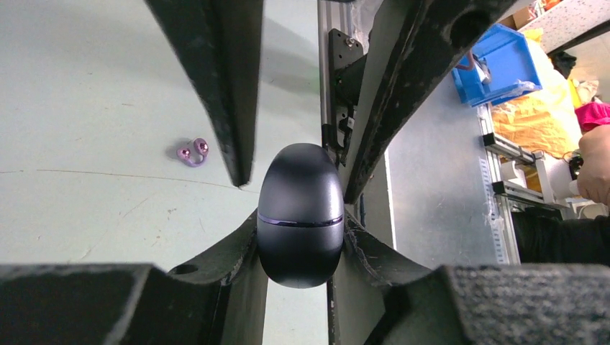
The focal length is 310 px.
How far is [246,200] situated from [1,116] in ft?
0.676

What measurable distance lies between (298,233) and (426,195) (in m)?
0.498

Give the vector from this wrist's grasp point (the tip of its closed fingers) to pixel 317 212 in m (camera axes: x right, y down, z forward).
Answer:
(0.005, -0.008, -0.059)

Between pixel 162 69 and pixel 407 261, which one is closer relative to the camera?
pixel 407 261

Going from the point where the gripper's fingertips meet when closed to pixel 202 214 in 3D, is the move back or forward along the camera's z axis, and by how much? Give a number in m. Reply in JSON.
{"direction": "forward", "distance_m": 0.152}

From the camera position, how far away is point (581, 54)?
3393 millimetres

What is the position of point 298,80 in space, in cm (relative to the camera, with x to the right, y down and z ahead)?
(-1.3, -12.7, 42.5)

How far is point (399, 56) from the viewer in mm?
76

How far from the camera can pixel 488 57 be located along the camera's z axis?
2.682ft

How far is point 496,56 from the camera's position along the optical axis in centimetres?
80.7

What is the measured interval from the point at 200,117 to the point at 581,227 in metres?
1.005

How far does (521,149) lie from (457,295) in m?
0.961

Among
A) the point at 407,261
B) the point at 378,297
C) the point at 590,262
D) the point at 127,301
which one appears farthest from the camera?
the point at 590,262

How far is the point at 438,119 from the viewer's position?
2.071 ft

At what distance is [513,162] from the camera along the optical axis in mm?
771

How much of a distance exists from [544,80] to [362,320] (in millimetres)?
1395

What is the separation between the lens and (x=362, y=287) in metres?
0.078

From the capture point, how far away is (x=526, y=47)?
770 mm

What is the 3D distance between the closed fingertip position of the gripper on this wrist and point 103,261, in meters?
0.195

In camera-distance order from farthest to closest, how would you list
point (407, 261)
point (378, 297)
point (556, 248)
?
1. point (556, 248)
2. point (407, 261)
3. point (378, 297)

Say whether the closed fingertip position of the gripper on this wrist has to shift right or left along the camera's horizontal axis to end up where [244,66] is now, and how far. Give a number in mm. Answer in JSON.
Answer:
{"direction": "left", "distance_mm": 18}

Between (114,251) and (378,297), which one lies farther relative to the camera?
(114,251)

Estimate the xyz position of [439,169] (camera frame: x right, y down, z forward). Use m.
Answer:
(0.252, -0.005, 0.587)

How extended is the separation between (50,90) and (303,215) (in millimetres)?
276

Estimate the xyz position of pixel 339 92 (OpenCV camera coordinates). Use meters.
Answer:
(0.046, -0.116, 0.447)

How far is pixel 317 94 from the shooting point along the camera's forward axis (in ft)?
1.449
